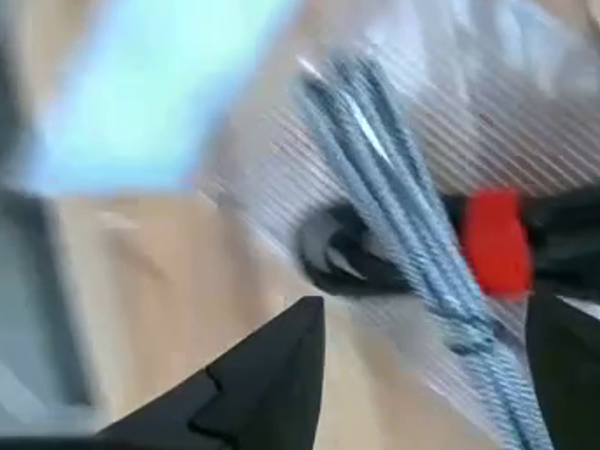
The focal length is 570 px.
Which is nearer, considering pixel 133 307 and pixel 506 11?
pixel 506 11

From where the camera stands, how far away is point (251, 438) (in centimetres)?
6.3

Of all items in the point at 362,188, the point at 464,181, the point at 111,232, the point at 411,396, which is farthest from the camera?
the point at 111,232

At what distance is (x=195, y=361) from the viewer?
0.245m

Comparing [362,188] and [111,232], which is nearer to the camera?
[362,188]

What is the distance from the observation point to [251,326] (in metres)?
0.230

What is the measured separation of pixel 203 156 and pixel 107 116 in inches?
1.85

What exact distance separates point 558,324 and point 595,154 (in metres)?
0.101

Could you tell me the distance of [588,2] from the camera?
158 mm

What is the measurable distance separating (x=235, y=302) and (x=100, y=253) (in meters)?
0.069

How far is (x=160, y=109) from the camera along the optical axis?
232 millimetres

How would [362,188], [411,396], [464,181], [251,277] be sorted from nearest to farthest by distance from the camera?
[362,188] < [464,181] < [411,396] < [251,277]

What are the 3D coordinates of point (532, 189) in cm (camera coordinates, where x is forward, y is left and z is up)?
(17.3, -7.5, 1.1)

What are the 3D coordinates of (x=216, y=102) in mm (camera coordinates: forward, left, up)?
(221, 31, 47)

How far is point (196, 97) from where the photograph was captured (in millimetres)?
224

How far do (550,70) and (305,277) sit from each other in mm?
113

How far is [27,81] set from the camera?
26.1cm

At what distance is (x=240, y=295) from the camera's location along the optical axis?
9.04 inches

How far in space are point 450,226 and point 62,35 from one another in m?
0.186

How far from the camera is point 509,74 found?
17.2 centimetres

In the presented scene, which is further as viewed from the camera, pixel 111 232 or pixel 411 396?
pixel 111 232

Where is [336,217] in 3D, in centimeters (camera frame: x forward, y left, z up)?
(18.8, -1.3, 0.2)

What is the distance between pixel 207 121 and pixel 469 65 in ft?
0.337
